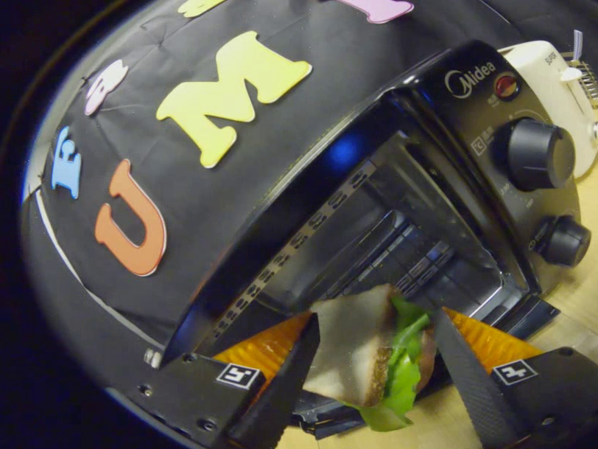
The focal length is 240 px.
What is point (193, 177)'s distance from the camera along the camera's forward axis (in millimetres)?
552

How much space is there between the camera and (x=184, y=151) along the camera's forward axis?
1.747ft

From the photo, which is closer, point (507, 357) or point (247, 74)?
point (507, 357)

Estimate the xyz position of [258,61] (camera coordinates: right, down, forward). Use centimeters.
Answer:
(-14.1, -44.3, 44.8)

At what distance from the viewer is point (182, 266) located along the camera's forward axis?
630 mm

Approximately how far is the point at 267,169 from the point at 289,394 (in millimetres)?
501

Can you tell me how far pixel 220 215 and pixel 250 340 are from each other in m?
0.498

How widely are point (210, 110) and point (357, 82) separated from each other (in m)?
0.359

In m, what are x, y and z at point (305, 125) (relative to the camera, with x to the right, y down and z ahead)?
(0.003, -0.245, 0.485)

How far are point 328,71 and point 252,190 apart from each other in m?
0.359

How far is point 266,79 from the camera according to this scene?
18.25 inches

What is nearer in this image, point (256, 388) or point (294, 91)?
point (256, 388)

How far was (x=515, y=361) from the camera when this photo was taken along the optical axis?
4.6 centimetres

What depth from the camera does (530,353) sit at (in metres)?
0.050

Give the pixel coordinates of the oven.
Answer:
[408, 196]

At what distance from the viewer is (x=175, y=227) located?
1.962 ft

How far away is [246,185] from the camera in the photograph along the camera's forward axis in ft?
1.773

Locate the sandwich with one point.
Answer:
[364, 355]

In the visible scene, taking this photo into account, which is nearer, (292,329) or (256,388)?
(256,388)
